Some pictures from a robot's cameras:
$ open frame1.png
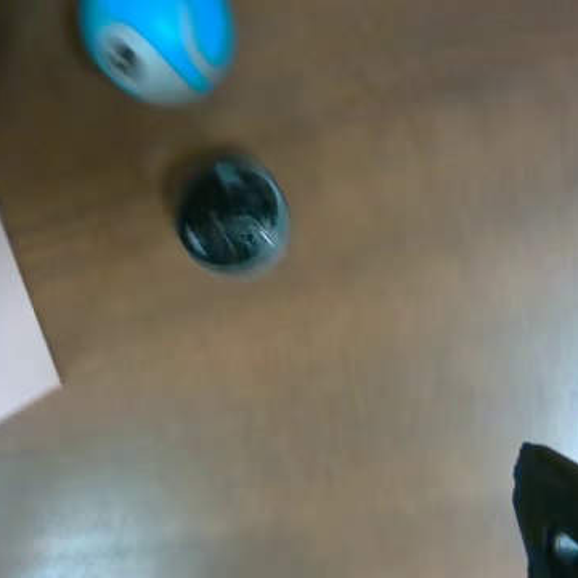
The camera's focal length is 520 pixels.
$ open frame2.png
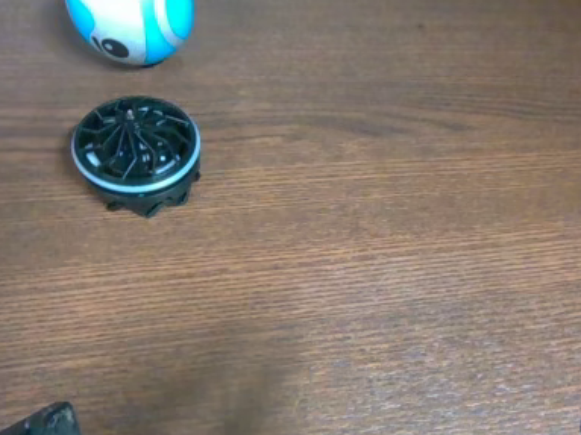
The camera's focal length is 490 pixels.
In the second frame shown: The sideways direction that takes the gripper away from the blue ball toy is right.
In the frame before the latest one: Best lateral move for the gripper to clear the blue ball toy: right.
